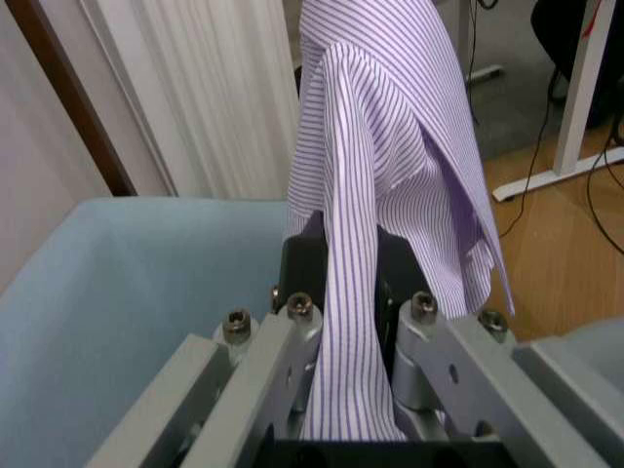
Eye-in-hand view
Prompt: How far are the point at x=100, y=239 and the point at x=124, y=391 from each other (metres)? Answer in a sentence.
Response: The distance separating the point at x=100, y=239 and the point at x=124, y=391 is roughly 0.216 m.

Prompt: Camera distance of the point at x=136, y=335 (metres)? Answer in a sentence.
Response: The point at x=136, y=335 is at a depth of 0.598 m.

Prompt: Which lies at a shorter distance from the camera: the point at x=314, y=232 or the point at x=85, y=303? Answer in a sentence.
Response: Of the point at x=314, y=232 and the point at x=85, y=303, the camera is closer to the point at x=314, y=232.

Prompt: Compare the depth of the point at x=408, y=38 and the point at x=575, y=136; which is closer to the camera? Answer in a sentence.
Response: Of the point at x=575, y=136 and the point at x=408, y=38, the one nearer the lens is the point at x=408, y=38.

